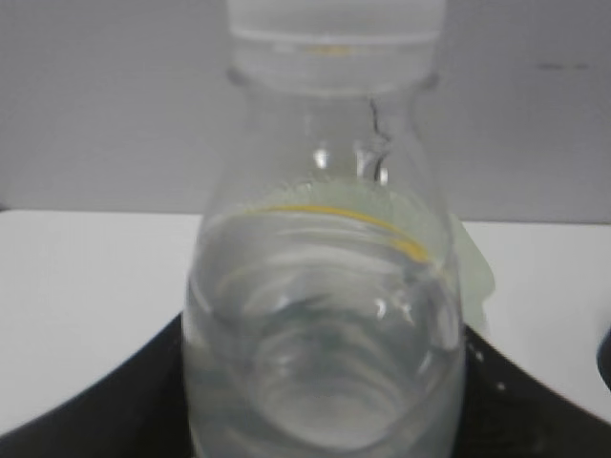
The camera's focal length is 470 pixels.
What distance is the point at 567,333 from the camera at, in millimetres?
384
Is it more than 1000 millimetres from the camera to the point at 525,247?
nope
I want the one farther from the camera, the point at 501,211 or the point at 498,93.
point at 501,211
